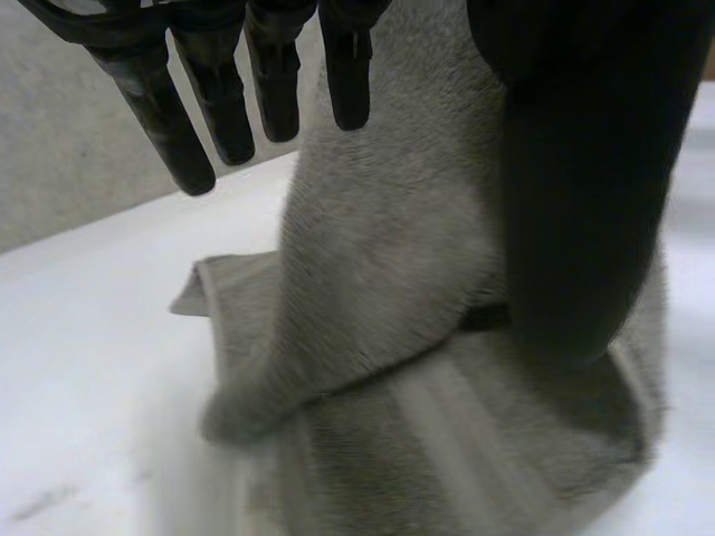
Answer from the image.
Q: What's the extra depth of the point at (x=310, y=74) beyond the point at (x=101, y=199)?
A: My estimate is 12.1 cm.
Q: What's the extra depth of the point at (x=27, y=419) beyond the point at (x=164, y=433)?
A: My estimate is 3.7 cm.
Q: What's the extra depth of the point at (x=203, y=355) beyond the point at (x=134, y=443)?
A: My estimate is 5.8 cm.
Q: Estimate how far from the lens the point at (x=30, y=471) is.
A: It's about 24.3 cm away.
